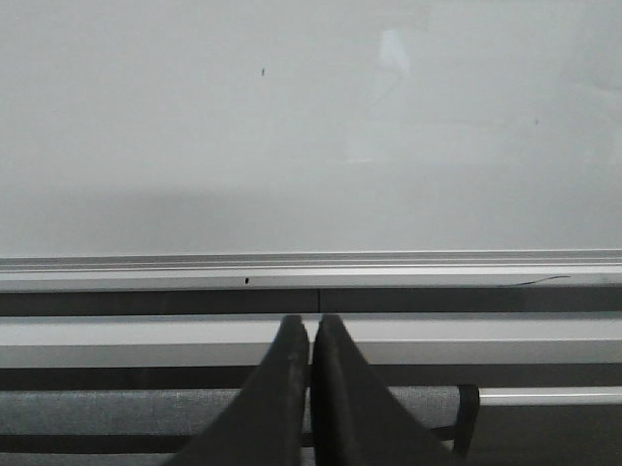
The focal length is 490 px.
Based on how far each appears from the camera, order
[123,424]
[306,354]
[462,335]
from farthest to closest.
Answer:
[123,424]
[462,335]
[306,354]

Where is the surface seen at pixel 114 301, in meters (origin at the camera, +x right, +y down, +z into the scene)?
(-0.096, 0.034, 0.246)

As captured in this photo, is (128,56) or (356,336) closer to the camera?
(128,56)

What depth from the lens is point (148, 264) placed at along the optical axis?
22.9 centimetres

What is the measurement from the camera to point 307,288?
0.236 metres

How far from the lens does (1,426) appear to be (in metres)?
0.295

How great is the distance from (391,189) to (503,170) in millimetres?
45

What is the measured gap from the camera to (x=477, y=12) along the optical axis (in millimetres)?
163

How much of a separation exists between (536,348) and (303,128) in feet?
0.544

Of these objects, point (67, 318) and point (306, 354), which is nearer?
point (306, 354)

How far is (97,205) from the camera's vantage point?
209mm

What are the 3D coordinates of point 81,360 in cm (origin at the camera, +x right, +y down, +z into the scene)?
(-11.7, 6.5, 25.8)

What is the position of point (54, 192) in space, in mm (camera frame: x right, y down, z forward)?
(-105, -17, 205)

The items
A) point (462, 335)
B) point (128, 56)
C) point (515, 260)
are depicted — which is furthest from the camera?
point (462, 335)

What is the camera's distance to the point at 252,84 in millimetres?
177

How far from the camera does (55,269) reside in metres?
0.232

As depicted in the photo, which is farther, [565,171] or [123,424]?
[123,424]

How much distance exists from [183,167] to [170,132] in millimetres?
16

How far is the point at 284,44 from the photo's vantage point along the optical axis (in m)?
0.169

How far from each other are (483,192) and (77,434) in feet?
0.866

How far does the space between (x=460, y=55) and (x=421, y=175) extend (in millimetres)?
48

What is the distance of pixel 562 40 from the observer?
168mm

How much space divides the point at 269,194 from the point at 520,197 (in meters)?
0.103
